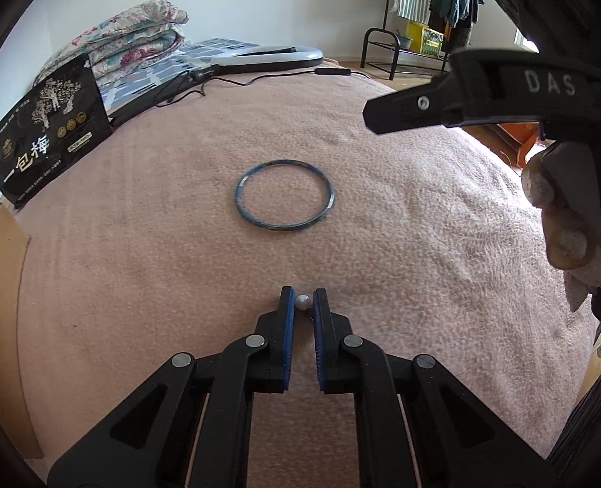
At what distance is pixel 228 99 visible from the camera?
0.274 m

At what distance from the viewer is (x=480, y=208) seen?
169 mm

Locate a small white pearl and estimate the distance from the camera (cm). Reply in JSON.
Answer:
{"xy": [303, 301], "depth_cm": 12.0}

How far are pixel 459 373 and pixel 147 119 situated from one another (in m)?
0.434

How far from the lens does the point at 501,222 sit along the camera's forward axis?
0.525 ft

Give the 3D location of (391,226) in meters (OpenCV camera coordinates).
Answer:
(0.063, -0.012, 0.156)

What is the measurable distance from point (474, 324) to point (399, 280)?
0.061 m

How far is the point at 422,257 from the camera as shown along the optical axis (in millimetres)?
141

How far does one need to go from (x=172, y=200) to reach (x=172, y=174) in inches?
1.35

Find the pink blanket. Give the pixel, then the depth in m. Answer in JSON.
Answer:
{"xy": [416, 223], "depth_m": 0.157}

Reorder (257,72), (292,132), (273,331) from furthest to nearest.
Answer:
(257,72)
(292,132)
(273,331)

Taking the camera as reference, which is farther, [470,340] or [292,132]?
[292,132]

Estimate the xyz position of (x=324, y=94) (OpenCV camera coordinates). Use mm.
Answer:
(33, -204, 279)

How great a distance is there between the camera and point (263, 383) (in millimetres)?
64

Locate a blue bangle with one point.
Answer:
(285,228)

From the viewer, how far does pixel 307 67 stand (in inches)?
14.66

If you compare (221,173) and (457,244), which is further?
(221,173)

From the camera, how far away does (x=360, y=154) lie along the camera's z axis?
0.646 feet

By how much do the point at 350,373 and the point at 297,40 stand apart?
6.349 feet

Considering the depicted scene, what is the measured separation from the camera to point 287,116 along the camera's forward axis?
235 mm
